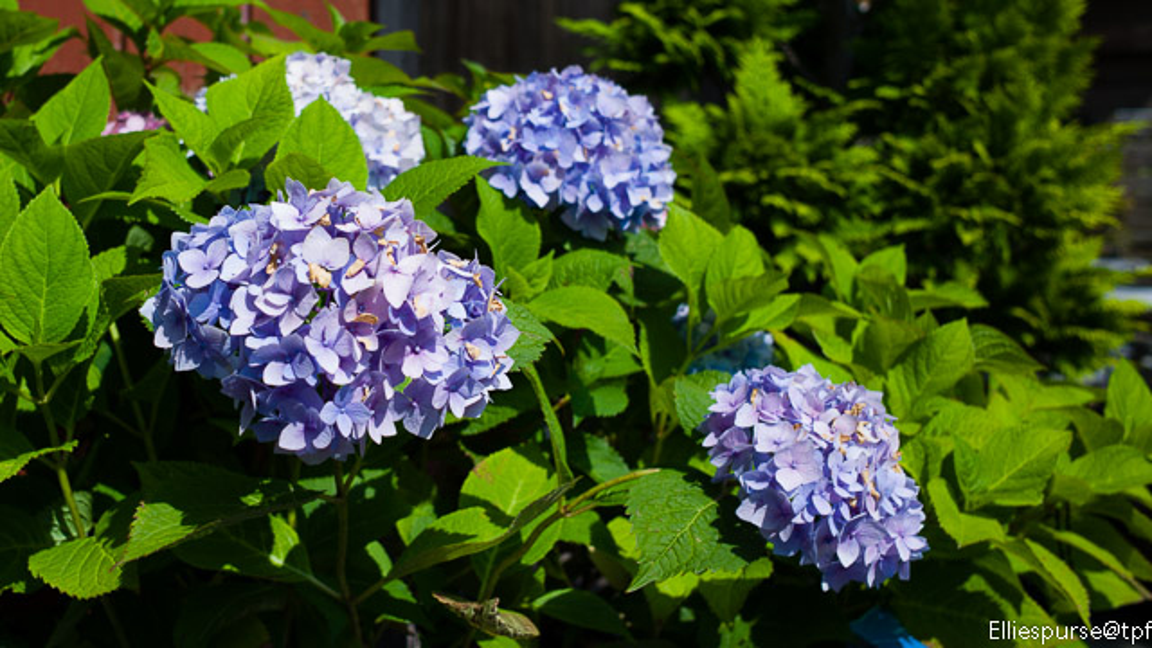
Q1. How far is the green stem seen at (60, 459) from me, looking through this camera?
A1. Looks like 69.2 centimetres.

Q2. 29 centimetres — is the green leaf seen at (200, 503) closer than that to the camera? Reply YES or NO.
A2. NO

Q3. Could you estimate how far the spot at pixel (396, 389) is from the camera?
A3. The depth is 60.6 centimetres.

Q4. Looking at this photo, what's the depth of the spot at pixel (180, 332)?
A4. That's 60.0 centimetres.

Q5. What distance is the spot at pixel (245, 225) from the camera at?
A5. Around 59.5 centimetres.

Q6. Distance, the green stem seen at (60, 459) to the green leaf seen at (200, 503)?
A6. Roughly 9.8 centimetres.

Q7. What's the camera's distance to the spot at pixel (393, 398)?
A7. The camera is 59.9 centimetres from the spot at pixel (393, 398).

